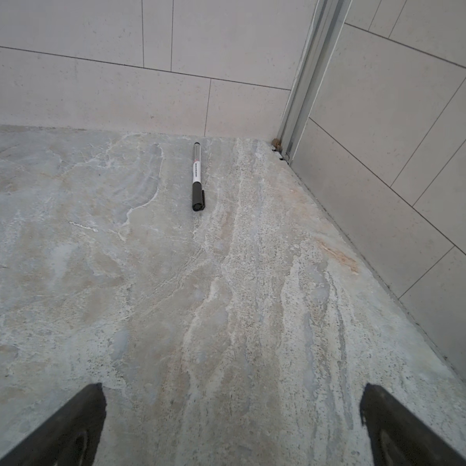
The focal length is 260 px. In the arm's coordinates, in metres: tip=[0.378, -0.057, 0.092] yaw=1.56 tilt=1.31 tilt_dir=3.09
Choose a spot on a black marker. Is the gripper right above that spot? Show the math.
Black marker: at (199, 195)
Going straight down, the gripper lands at: (212, 449)
Gap right in the picture ≈ -0.035 m
Gap up in the picture ≈ 0.217 m
Picture right, in the arm's axes = (cos(yaw), sin(yaw)) = (cos(1.56), sin(1.56)) = (0.011, 1.000)
Picture up, in the arm's axes = (-sin(yaw), cos(yaw)) = (-1.000, 0.011)
Move = gap right × picture right + gap up × picture up = -0.035 × (0.011, 1.000) + 0.217 × (-1.000, 0.011) = (-0.217, -0.033) m
Target = tip + move = (0.378, -0.057) + (-0.217, -0.033) = (0.161, -0.090) m
Length of the move = √((-0.217)² + (-0.033)²) = 0.219 m
Lined up (within 0.02 m)? 0.219 ≥ 0.02, so no
